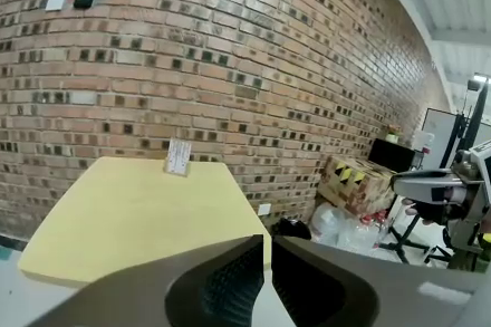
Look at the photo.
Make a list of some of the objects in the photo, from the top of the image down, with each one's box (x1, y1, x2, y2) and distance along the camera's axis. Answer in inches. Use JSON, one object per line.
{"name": "cardboard box", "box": [318, 155, 394, 218], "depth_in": 39.0}
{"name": "clear plastic bag", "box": [310, 202, 346, 247], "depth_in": 46.7}
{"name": "clear plastic bag", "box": [337, 218, 379, 254], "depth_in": 45.6}

